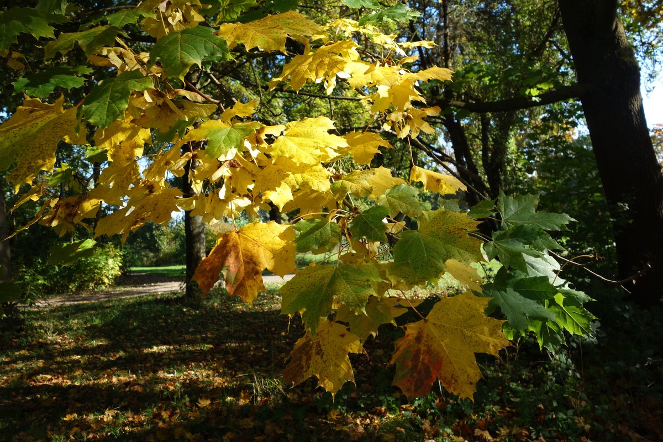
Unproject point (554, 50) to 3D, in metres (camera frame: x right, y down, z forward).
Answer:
(5.50, -4.21, 10.05)

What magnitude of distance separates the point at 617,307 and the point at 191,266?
26.5 ft

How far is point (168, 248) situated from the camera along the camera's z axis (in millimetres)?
26078

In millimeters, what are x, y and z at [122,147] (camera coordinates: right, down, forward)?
(-743, -263, 1450)

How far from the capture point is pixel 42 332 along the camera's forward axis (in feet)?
24.1

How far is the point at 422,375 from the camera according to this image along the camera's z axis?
120 cm

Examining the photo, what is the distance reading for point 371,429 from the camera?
388 cm

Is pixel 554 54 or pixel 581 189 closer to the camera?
pixel 581 189

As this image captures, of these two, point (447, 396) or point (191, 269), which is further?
point (191, 269)

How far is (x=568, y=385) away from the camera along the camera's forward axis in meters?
4.14

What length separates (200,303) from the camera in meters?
9.26

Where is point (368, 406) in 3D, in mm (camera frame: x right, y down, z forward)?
(393, 1990, 4355)

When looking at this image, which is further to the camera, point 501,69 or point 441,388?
point 501,69

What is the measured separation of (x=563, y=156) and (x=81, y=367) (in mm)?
8448

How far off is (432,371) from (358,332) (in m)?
0.27

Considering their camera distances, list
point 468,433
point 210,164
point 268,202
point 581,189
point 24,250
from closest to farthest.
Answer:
point 210,164 < point 268,202 < point 468,433 < point 581,189 < point 24,250

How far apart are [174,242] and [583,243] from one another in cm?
2493

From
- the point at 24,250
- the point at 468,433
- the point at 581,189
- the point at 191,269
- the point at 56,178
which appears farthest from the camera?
the point at 24,250

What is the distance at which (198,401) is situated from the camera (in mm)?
4543

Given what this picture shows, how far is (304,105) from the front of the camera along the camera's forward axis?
332 inches

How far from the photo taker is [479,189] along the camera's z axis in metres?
3.49

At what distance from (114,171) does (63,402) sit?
458 centimetres

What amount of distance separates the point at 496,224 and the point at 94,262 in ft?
49.3
